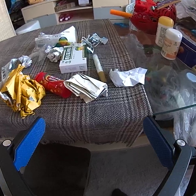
Which of the red basket seen at (149, 15) and the red snack pack seen at (52, 84) is at the front, depth-wise? Answer in a sentence.
Between the red basket seen at (149, 15) and the red snack pack seen at (52, 84), the lens is nearest to the red snack pack.
Hey, how wide's the white medicine box seen at (74, 62)? Answer in a sentence.
Side to side, the width of the white medicine box seen at (74, 62) is about 5.7 cm.
How far into the scene is the pen seen at (99, 67), counting from the camera? Answer in a sentence.
The distance between the lens and the pen seen at (99, 67) is 27.5 cm.
Depth of the white medicine box seen at (74, 62) from the viewer? Answer in a sentence.
Measured from the camera, the white medicine box seen at (74, 62) is 27.9 cm away.
